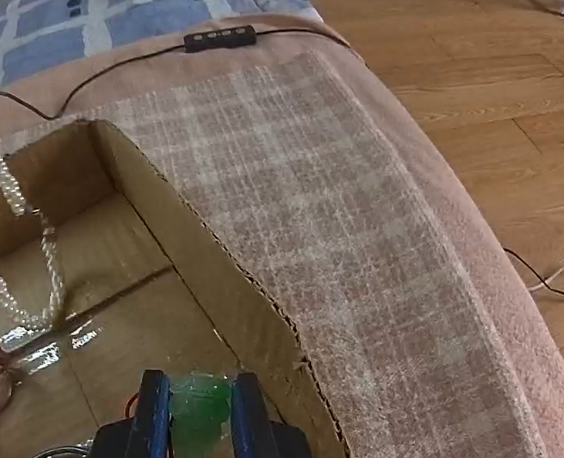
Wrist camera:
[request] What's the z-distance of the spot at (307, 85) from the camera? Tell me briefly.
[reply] I'd say 38cm.
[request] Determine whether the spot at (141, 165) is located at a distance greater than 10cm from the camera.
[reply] yes
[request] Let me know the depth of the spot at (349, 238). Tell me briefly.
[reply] Looks like 28cm.
